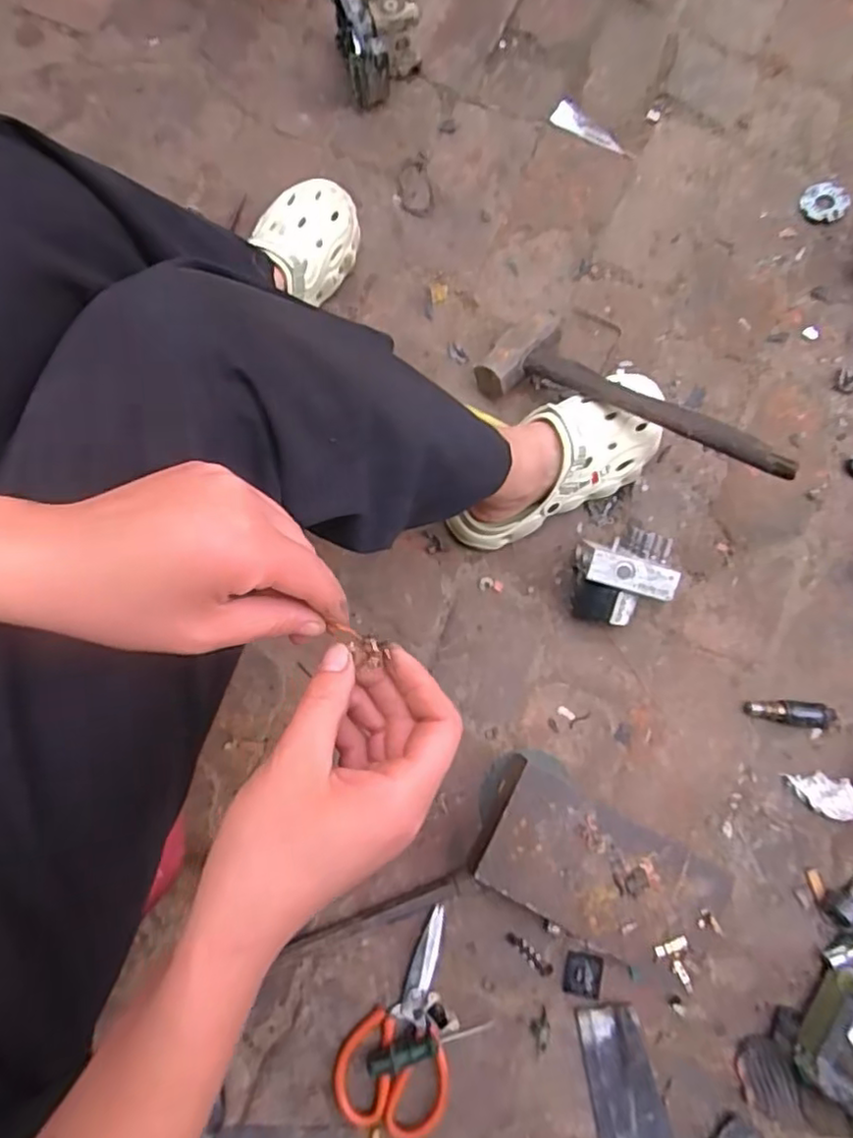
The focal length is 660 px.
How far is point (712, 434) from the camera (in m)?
0.654
